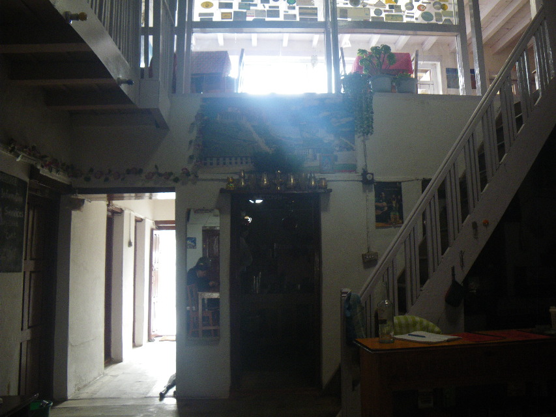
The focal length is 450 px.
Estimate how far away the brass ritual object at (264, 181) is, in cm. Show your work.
Endpoints: (264, 172), (264, 188)
Real span ~ 14.9 cm
Span in the image = 188 - 172 = 16 px
Depth = focal length * real span / span in the image = 450 * 14.9 / 16 = 419.1 cm
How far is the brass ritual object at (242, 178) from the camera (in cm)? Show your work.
Endpoints: (242, 170), (241, 187)
Real span ~ 16.2 cm
Span in the image = sqrt((242 - 241)**2 + (187 - 170)**2) = 17 px
Depth = focal length * real span / span in the image = 450 * 16.2 / 17 = 428.8 cm
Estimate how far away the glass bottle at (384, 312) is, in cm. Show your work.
Endpoints: (385, 281), (385, 343)
Real span ~ 29.9 cm
Span in the image = 343 - 281 = 62 px
Depth = focal length * real span / span in the image = 450 * 29.9 / 62 = 217.0 cm
